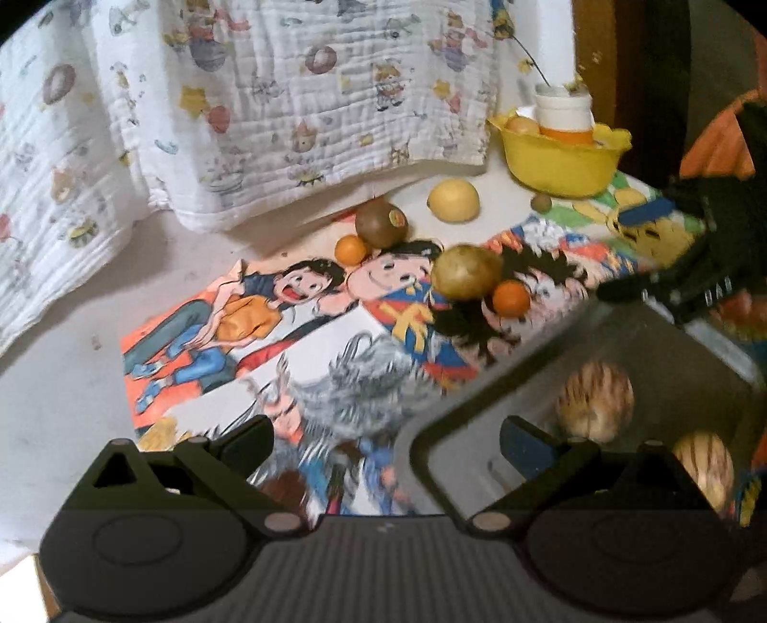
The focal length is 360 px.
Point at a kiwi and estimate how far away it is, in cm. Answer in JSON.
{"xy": [379, 224], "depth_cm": 36.4}
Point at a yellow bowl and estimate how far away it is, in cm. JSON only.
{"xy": [574, 171], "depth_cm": 38.8}
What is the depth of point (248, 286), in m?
0.377
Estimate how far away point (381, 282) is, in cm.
35.9
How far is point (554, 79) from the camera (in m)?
0.463
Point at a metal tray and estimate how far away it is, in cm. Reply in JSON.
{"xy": [691, 379], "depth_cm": 21.6}
